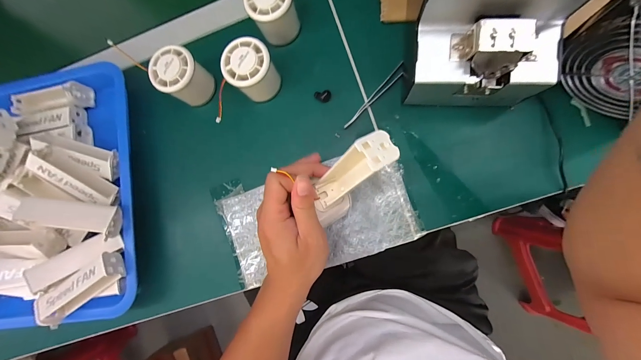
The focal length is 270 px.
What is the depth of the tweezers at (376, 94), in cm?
33.8
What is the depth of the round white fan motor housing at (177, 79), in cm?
35.2
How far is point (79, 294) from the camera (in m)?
0.32
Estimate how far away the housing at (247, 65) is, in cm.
33.6
